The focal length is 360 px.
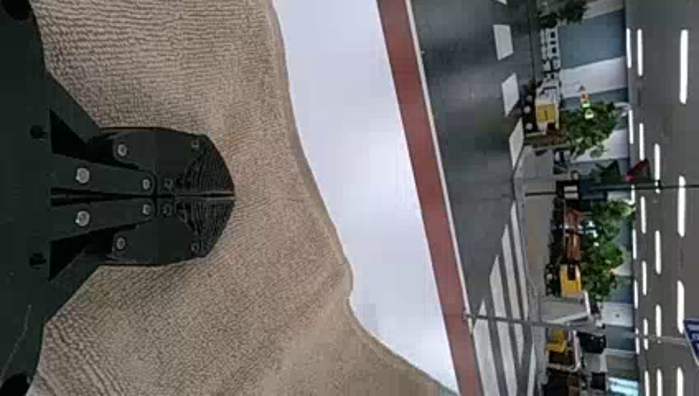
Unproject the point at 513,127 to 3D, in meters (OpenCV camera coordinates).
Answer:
(2.615, -1.096, 5.678)

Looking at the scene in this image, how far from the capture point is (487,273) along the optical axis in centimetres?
386.0

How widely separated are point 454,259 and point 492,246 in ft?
4.23

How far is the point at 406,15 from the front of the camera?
253.1 centimetres

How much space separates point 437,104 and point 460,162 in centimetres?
68.7

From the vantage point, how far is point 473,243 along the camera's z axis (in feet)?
11.62

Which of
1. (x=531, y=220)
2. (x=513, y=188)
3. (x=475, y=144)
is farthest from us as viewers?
(x=531, y=220)

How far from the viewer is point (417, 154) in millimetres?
2552

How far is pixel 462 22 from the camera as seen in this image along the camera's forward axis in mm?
3701

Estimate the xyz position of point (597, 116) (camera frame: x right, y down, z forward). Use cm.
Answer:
(529.9, -171.5, 756.2)

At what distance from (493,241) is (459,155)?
1409mm

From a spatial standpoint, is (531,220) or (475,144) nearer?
(475,144)

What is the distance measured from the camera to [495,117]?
4.67 meters

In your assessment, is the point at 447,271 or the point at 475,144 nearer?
the point at 447,271

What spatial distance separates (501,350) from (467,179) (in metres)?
2.21

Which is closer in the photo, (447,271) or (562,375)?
(447,271)

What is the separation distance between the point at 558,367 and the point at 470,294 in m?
5.77

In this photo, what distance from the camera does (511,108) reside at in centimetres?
568.3

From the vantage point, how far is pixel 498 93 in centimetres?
494.9

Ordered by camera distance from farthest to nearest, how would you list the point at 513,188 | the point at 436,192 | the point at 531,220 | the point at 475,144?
1. the point at 531,220
2. the point at 513,188
3. the point at 475,144
4. the point at 436,192

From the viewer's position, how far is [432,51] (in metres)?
2.91

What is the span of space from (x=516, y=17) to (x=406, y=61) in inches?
226.30

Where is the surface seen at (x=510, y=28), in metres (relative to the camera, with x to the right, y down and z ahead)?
(2.737, -2.860, 6.042)
